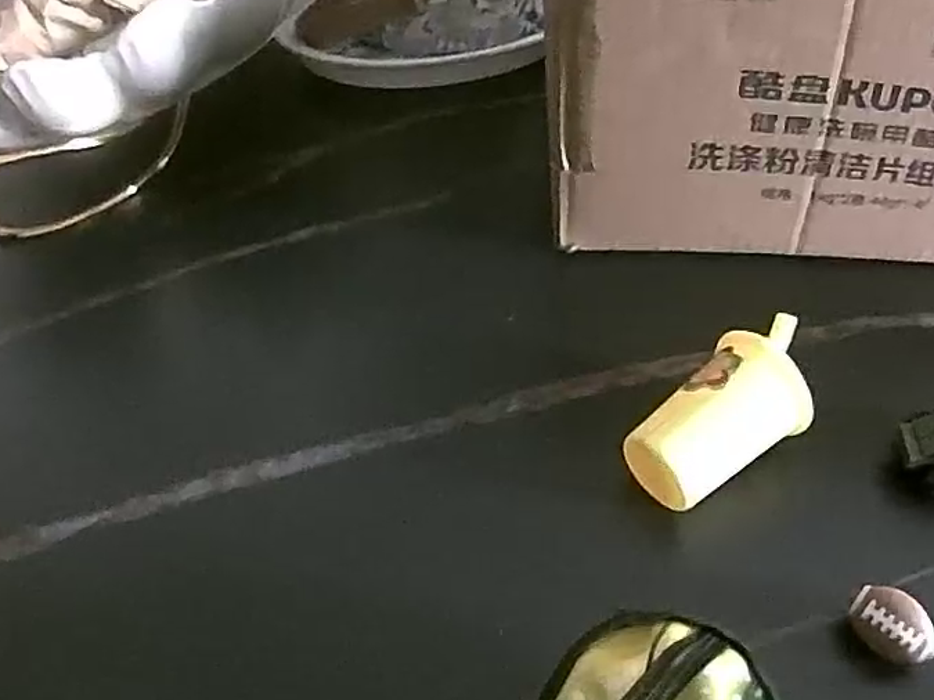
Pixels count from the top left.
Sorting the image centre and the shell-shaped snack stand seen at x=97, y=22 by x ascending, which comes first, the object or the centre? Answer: the object
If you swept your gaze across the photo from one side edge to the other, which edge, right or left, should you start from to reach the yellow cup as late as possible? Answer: left
